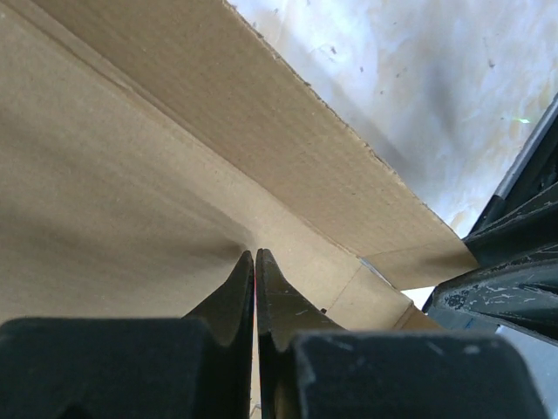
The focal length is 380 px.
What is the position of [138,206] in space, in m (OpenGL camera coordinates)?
(-0.048, 0.001, -0.125)

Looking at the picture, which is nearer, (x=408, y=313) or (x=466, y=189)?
(x=408, y=313)

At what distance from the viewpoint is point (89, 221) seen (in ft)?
0.39

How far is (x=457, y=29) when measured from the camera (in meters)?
0.20

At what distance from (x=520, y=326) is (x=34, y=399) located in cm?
19.1

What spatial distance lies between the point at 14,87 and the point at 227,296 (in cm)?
8.0

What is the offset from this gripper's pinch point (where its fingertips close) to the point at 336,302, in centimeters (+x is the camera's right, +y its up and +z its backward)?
(3.8, -2.9, -4.8)

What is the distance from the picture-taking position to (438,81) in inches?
7.95

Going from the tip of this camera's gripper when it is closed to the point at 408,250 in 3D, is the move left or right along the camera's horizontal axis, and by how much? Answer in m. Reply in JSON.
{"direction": "right", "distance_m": 0.069}

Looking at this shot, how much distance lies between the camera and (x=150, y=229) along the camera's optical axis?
0.427 feet

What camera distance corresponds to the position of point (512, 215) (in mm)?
175

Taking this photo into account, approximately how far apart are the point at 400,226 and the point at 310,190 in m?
0.04

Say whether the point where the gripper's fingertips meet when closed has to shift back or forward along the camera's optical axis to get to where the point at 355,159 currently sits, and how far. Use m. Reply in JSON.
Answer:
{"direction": "back", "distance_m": 0.019}

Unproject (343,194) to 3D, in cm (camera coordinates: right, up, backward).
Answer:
(2.4, 0.6, -14.7)

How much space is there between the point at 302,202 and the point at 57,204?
89 mm

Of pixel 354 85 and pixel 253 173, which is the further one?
pixel 354 85

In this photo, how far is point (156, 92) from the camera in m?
0.12

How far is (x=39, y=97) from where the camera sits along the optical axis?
0.328 feet

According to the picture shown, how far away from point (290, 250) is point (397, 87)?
94mm

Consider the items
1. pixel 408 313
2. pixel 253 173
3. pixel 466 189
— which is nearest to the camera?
pixel 253 173

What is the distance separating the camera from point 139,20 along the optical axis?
0.318ft

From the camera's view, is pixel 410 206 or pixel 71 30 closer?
pixel 71 30

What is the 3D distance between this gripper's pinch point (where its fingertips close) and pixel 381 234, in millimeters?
58

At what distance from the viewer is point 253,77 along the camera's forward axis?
0.11 meters

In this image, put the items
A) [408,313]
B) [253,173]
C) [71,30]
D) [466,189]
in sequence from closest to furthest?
1. [71,30]
2. [253,173]
3. [408,313]
4. [466,189]

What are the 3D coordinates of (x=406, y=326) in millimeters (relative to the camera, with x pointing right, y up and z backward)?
(75, -69, -227)
